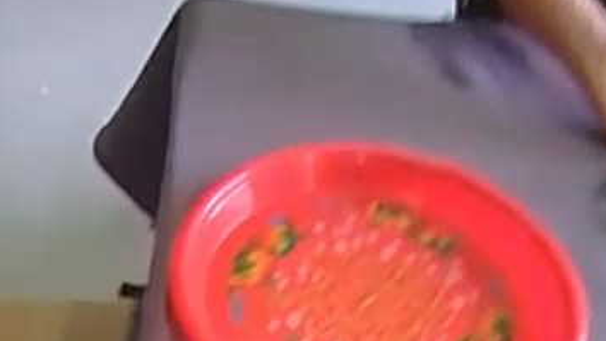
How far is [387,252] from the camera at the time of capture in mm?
611

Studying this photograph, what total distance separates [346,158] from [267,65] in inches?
6.17

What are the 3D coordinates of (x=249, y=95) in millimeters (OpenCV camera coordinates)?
(-42, -59, 758)

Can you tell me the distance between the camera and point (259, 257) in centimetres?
60.0

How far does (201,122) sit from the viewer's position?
748mm

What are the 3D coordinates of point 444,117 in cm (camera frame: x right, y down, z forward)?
(11.1, -4.2, 75.8)

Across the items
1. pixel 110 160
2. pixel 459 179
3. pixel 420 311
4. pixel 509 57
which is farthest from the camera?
pixel 110 160

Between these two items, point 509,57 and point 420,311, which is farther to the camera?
point 509,57

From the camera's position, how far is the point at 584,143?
725mm

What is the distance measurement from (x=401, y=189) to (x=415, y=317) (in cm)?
10.9

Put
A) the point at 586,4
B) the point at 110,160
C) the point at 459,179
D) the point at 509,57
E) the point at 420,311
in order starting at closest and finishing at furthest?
the point at 420,311 → the point at 459,179 → the point at 586,4 → the point at 509,57 → the point at 110,160

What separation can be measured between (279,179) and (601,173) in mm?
241

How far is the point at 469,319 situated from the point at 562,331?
0.059 meters

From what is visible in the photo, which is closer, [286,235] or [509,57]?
[286,235]

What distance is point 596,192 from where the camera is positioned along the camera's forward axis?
0.694 m

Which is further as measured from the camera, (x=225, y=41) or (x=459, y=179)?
(x=225, y=41)

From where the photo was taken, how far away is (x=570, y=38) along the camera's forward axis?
729mm

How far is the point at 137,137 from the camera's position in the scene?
0.905m

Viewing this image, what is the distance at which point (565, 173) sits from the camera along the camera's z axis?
0.707 metres

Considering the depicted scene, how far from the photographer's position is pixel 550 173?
0.709 m

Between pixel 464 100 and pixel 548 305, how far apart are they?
0.832ft

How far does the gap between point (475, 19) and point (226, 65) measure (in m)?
0.236

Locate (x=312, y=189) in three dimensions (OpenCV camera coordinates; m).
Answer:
(0.006, 0.013, 0.653)
